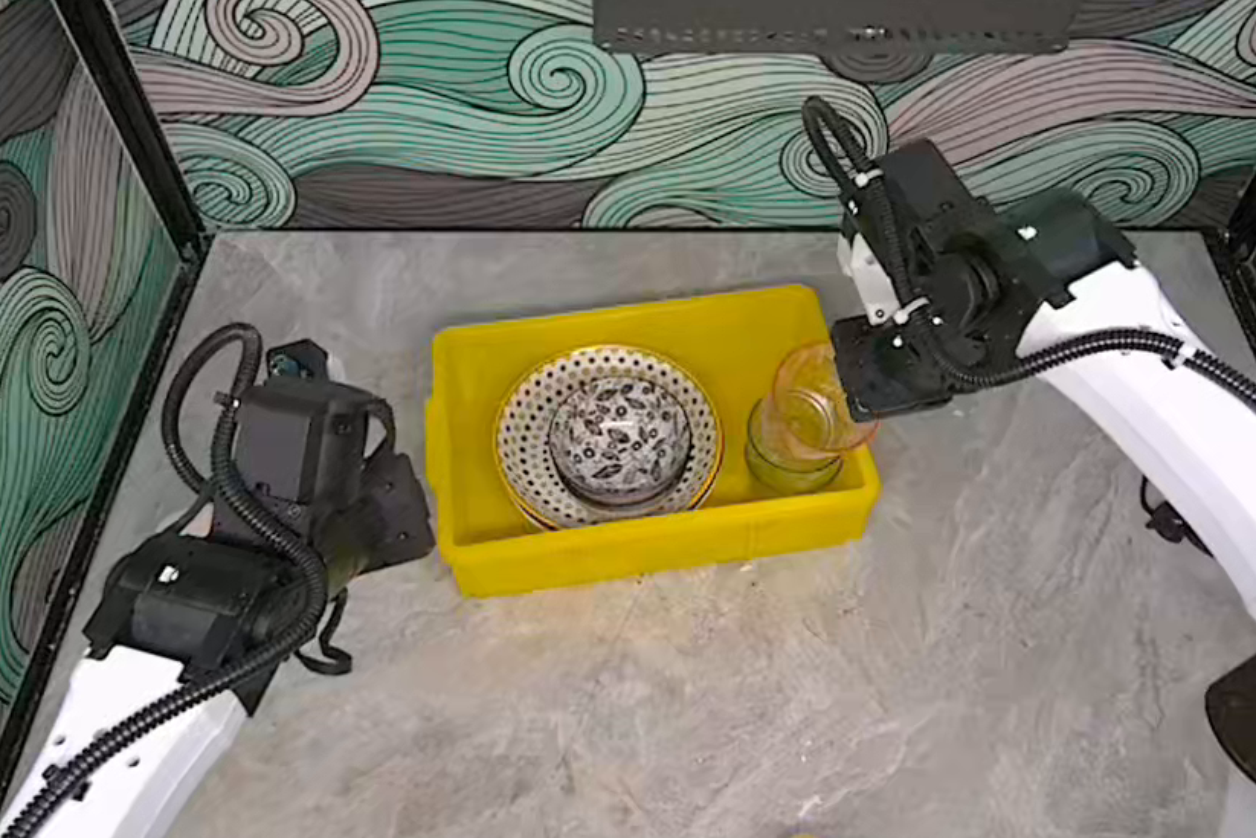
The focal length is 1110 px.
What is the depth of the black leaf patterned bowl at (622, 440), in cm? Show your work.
Endpoints: (622, 376), (622, 504)
Actual size ~ 10.9 cm
Apparent size = 504 - 376 = 128 px
Depth = focal length * actual size / apparent size = 1110 * 10.9 / 128 = 94.5 cm
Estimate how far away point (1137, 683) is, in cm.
90.6
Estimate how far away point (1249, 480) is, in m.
0.493
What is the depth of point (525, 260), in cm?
121.7
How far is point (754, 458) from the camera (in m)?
0.903
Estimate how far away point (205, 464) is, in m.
1.045
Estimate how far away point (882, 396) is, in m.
0.721
